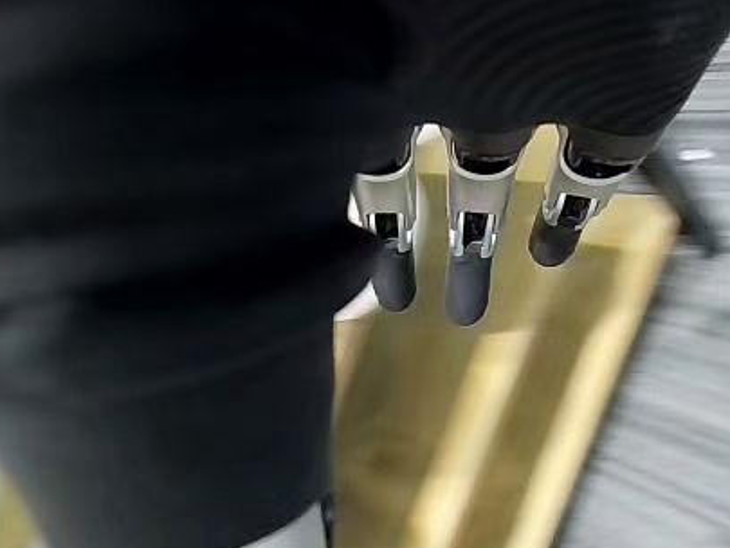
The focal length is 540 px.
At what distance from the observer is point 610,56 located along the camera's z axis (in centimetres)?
6.6

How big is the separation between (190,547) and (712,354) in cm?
63.6

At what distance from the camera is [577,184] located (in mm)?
134

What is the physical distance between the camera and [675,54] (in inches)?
2.66

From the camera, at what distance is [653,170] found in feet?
1.366

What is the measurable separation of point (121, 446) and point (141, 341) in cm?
1.0

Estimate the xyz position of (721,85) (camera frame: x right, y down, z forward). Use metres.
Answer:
(0.423, -0.224, 0.627)

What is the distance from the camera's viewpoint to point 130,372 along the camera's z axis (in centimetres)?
4.8

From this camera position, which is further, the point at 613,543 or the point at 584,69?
the point at 613,543

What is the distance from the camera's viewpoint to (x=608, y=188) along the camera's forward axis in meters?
0.135

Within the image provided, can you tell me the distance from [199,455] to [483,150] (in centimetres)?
8.8

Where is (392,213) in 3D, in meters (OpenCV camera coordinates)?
(0.007, -0.015, 0.139)

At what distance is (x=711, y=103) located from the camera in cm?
63.1

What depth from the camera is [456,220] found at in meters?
0.150

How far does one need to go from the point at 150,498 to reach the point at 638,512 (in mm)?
648

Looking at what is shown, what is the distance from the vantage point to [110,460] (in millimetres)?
50

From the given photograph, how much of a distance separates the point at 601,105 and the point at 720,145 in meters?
0.666

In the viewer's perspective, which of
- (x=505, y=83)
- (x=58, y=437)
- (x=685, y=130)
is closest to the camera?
(x=58, y=437)

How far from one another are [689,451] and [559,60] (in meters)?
0.611

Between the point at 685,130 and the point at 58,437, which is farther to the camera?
the point at 685,130

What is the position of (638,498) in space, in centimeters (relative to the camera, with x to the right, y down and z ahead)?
(30.9, 25.3, 55.9)

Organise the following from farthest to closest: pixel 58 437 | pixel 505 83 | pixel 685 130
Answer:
1. pixel 685 130
2. pixel 505 83
3. pixel 58 437
